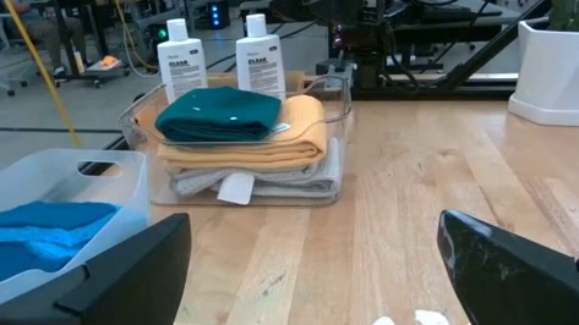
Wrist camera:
**Question:** Can you tell if point (482, 80) is more than 0.3m away from the camera?
**Answer:** Yes.

**Question:** How far from the camera would you say point (110, 44) is? Answer in m.
**Answer:** Its depth is about 4.47m.

**Question:** Along the viewing direction, how far away is point (267, 104)? Answer in m.
**Answer:** 0.48m or so.

**Question:** Who is nearer to the camera, point (523, 15) or point (195, 6)?
**Answer:** It looks like point (523, 15) is nearer.

